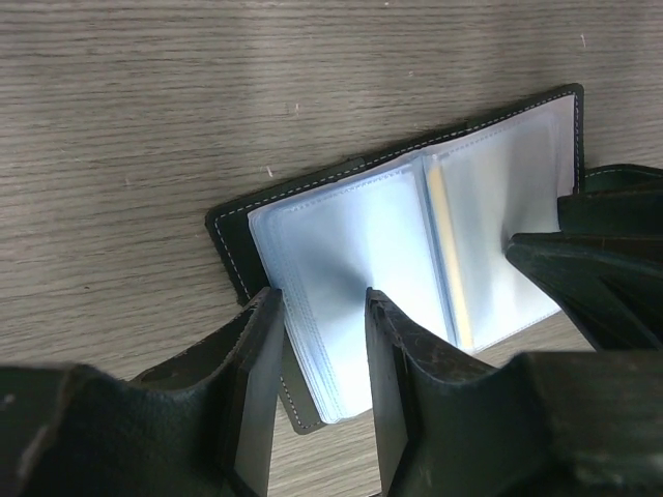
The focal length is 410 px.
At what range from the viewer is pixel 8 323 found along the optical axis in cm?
12.7

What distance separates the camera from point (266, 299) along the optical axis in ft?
0.433

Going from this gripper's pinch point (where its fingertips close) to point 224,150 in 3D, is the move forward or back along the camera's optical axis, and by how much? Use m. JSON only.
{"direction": "back", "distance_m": 0.018}

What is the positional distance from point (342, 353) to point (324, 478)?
3.04 inches

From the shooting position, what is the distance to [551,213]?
173 mm

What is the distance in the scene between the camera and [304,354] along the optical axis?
0.521ft

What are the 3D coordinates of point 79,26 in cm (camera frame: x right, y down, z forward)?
(-6.8, -6.1, 10.9)

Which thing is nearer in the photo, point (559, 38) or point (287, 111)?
point (287, 111)

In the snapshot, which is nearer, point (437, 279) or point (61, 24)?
point (61, 24)

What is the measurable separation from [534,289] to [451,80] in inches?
3.92

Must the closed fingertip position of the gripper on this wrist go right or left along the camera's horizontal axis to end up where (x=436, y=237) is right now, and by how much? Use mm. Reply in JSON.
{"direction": "right", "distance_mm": 44}

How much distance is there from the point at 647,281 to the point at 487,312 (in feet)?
0.213

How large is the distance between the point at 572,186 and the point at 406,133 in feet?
0.272

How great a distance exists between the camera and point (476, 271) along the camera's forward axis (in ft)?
0.553

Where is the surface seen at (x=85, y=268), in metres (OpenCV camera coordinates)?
(-0.079, 0.006, 0.129)

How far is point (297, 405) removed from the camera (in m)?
0.171

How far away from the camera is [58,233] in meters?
0.123

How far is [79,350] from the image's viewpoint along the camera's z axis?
5.39 inches

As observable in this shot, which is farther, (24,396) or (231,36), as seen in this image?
(231,36)

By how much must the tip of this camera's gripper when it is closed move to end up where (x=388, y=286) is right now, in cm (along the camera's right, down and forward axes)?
(2.5, -0.4, 1.0)

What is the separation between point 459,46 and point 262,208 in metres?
0.092

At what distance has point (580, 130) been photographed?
0.557 ft

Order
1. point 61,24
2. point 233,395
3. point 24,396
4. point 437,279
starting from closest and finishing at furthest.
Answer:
1. point 24,396
2. point 233,395
3. point 61,24
4. point 437,279

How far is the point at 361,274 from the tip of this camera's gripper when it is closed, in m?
0.017

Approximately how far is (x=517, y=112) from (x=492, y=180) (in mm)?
28

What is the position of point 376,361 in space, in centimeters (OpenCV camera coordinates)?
(1.3, 3.2, 11.8)

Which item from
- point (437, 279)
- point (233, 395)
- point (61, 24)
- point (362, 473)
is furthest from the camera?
point (362, 473)
